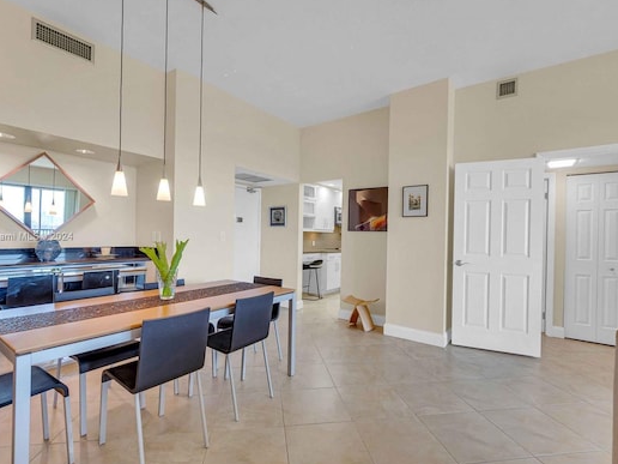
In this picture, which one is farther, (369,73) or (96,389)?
(369,73)

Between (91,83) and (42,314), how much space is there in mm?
2354

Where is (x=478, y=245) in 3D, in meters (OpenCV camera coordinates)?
(1.90, 0.15, 3.56)

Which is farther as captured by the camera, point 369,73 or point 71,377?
point 369,73

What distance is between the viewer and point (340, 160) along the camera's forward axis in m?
4.88

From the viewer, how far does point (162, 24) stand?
2792 millimetres

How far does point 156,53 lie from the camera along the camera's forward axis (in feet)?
10.6

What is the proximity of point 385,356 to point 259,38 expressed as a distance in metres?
3.36

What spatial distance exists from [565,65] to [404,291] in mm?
2914

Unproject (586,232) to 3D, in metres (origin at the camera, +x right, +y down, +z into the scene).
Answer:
(3.36, 0.00, 3.87)

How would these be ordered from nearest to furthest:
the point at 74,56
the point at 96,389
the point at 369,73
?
the point at 96,389 → the point at 74,56 → the point at 369,73

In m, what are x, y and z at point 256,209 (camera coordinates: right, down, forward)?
(-0.97, -0.42, 5.77)

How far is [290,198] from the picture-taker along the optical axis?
5.35 m

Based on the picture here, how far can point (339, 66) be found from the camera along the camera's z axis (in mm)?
3425

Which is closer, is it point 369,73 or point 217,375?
point 217,375

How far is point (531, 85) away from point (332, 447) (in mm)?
4009

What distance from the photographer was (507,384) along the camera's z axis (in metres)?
2.69

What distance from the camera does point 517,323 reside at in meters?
3.34

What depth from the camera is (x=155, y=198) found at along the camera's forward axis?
12.1 ft

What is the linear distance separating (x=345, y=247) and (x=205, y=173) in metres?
2.28

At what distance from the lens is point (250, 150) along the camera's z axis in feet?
14.5

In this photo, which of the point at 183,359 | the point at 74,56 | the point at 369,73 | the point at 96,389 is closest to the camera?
the point at 183,359

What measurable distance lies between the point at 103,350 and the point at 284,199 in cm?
373
